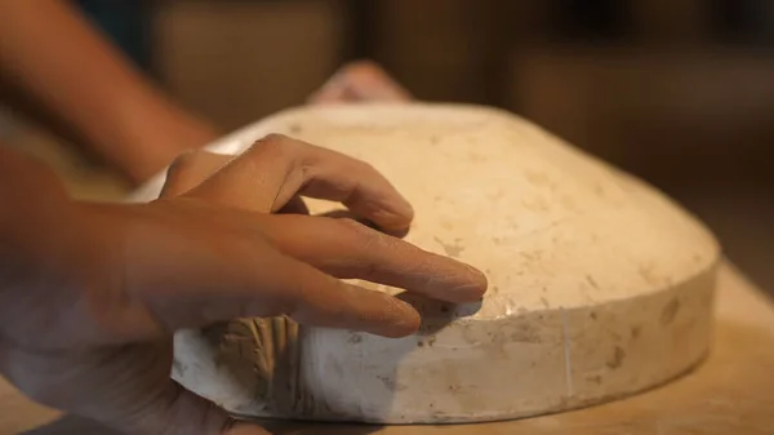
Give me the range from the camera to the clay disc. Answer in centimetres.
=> 62.4
